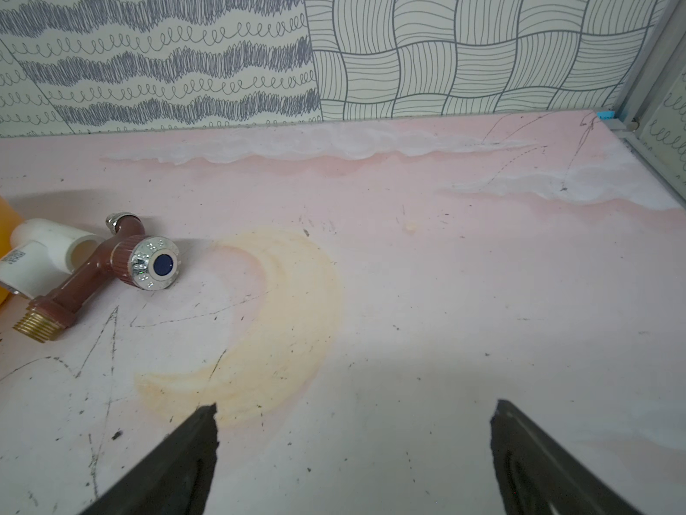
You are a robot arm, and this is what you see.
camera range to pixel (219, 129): 39 cm.
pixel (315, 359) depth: 19 cm.
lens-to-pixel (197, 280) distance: 24 cm.
